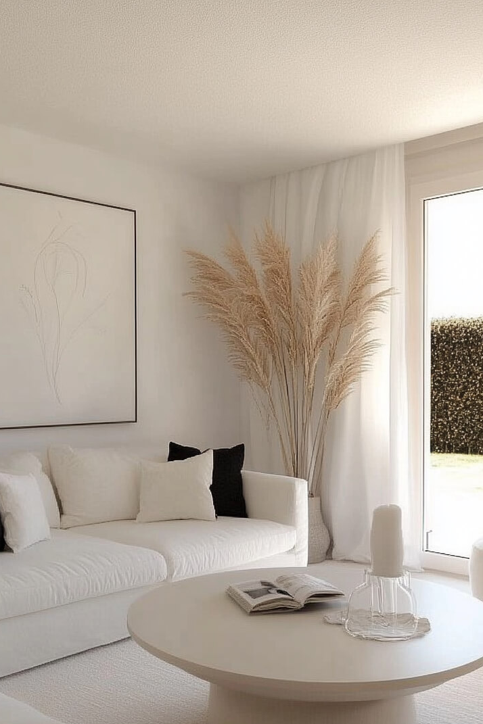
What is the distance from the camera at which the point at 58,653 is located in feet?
9.90

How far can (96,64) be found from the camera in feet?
11.1

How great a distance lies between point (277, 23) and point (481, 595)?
2604 mm

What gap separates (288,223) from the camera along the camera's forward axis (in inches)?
204

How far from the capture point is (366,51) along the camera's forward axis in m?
3.30

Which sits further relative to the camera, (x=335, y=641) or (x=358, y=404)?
(x=358, y=404)

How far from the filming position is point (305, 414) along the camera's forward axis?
4.90m

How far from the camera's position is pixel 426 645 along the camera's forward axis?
2.06 m

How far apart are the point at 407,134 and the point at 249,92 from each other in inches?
46.2

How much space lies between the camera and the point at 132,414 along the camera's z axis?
4711 millimetres

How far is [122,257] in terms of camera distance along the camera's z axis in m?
4.68

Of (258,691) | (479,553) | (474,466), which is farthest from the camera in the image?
(474,466)

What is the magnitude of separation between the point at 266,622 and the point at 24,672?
1.23 m

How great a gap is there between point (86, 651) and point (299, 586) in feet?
4.04

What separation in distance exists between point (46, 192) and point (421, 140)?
7.36ft

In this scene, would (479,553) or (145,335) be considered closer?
(479,553)

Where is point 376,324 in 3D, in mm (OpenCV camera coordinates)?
(844, -231, 4741)

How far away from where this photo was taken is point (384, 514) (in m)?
2.15

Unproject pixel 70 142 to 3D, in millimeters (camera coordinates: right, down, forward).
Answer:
(-994, -1273, 4459)

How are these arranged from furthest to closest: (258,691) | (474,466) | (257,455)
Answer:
(257,455)
(474,466)
(258,691)

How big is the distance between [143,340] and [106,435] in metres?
0.67

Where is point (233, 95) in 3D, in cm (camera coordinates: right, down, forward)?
(-4, -130, 376)

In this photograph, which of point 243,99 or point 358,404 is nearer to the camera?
point 243,99
